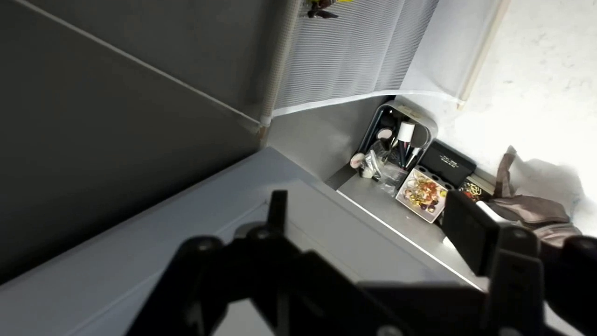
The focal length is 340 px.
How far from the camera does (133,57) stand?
0.251 meters

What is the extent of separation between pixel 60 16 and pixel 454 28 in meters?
0.726

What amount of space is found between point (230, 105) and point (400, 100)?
595mm

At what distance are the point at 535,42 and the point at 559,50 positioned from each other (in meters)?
0.042

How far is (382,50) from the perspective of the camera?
22.96 inches

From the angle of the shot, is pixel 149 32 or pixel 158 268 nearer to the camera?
pixel 149 32

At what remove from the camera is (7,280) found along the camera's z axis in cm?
27.5

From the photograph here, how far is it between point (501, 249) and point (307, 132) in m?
0.502

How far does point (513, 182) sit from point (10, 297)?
86.1 centimetres

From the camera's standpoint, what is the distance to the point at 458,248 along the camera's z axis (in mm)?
148

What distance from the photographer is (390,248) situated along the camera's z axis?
373 millimetres

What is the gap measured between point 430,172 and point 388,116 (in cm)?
17.1

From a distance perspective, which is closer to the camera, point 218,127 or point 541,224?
point 218,127

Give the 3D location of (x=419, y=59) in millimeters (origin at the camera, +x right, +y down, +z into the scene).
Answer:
(273, -250, 788)

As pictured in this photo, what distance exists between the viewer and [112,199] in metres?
0.311

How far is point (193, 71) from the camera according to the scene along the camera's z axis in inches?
11.89

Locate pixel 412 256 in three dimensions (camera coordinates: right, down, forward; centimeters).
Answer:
(12.1, 9.6, 37.2)

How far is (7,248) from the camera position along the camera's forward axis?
259 millimetres

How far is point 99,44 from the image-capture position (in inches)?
8.97

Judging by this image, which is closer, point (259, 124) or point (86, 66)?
point (86, 66)

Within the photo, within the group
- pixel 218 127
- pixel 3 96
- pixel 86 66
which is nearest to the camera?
pixel 3 96

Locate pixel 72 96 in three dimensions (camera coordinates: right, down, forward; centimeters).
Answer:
(-15.6, -4.9, 23.4)

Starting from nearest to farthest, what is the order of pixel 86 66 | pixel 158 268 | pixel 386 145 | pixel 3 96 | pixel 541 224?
1. pixel 3 96
2. pixel 86 66
3. pixel 158 268
4. pixel 541 224
5. pixel 386 145
